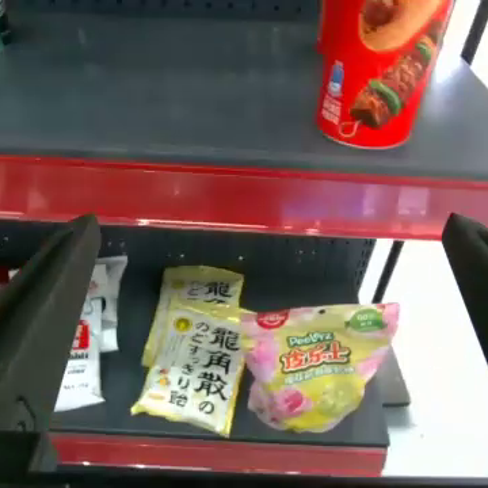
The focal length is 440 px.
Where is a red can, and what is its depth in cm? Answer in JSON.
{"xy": [378, 68], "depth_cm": 25.3}
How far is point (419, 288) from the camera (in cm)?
153.4
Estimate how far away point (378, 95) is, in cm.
26.2
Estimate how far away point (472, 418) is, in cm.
122.8
